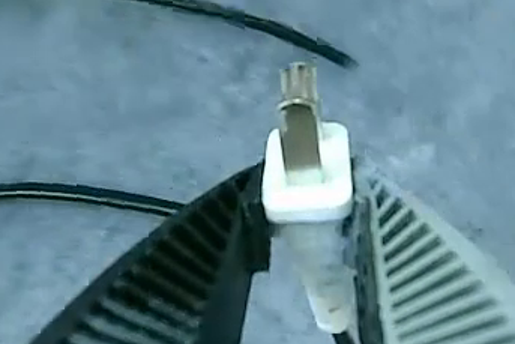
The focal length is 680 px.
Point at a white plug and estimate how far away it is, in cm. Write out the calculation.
Pixel: (308, 176)
Endpoints: (263, 199), (352, 197)
Size in pixels = sqrt((352 - 263)^2 + (199 - 197)^2) = 89 px
Physical size ≈ 1.5 cm
Depth = focal length * physical size / size in pixels = 680 * 1.5 / 89 = 11.5 cm
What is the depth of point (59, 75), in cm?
17.6
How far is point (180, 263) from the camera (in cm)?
10.0
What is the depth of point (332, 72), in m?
0.169
